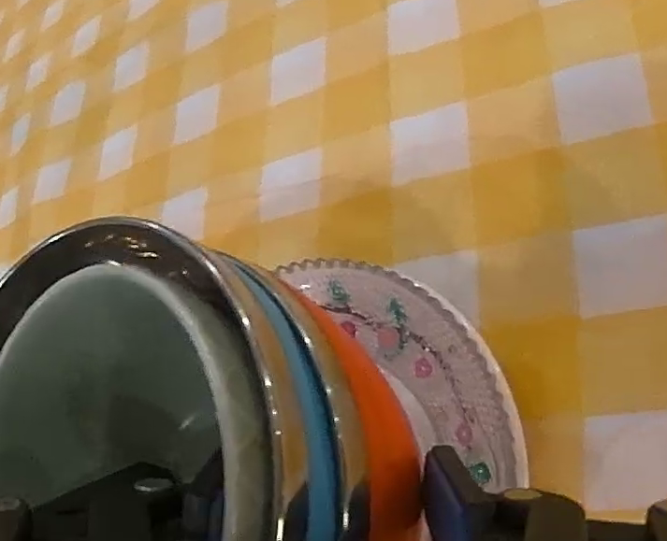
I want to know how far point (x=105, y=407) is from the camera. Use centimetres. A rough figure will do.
15 cm
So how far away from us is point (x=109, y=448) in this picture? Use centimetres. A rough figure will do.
15 cm
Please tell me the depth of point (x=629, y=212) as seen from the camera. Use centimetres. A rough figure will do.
19 cm
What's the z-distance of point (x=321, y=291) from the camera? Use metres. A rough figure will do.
0.22 m
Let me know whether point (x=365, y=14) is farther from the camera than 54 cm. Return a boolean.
false
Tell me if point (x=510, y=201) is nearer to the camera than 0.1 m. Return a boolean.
false
